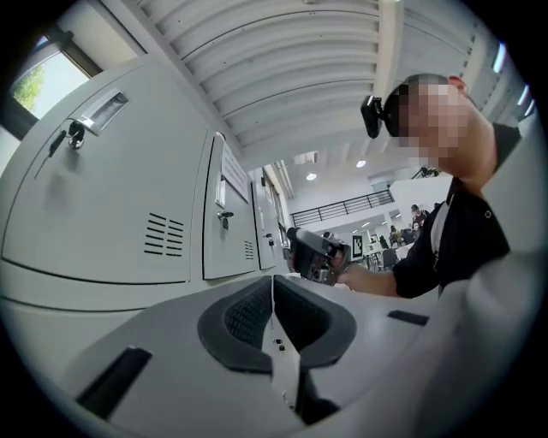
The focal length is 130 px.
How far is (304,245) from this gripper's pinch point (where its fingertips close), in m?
0.14

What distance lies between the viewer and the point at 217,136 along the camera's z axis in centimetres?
38.5

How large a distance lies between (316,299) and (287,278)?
34mm

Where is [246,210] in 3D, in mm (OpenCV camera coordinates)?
(-105, -20, 489)

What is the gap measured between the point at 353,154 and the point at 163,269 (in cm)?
672.9

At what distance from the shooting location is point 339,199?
245.91 inches

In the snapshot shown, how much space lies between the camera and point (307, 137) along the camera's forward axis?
135.3cm

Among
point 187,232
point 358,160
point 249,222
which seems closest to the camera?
point 187,232

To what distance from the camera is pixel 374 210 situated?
5.83 meters

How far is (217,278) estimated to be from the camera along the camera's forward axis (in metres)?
0.25

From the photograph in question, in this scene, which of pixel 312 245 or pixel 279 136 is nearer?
pixel 312 245

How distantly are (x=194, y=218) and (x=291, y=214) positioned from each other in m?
6.70

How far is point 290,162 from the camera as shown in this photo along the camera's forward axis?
5.03 m

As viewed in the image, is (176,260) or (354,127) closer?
(176,260)

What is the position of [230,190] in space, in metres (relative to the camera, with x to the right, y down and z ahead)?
(-0.135, -0.079, 0.392)

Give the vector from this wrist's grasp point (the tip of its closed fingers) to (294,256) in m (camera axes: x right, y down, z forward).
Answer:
(0.039, 0.040, 0.173)

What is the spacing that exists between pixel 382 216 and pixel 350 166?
322.2 centimetres

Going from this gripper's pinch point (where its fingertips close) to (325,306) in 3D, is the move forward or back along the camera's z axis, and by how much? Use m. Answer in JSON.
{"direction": "back", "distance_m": 0.050}

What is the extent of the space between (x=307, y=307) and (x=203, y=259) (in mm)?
233

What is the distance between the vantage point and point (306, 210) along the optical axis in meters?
6.64

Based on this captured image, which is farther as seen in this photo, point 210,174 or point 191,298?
point 210,174

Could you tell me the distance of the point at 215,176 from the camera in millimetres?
321

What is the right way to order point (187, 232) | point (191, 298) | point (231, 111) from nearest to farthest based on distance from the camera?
1. point (191, 298)
2. point (187, 232)
3. point (231, 111)

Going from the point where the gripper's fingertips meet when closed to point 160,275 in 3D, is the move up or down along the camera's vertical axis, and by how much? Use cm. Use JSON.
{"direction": "down", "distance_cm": 3.3}

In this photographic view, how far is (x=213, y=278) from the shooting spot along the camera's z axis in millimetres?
229

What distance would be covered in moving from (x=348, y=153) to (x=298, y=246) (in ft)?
20.71

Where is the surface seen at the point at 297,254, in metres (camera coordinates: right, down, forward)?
(0.053, 0.087, 0.276)
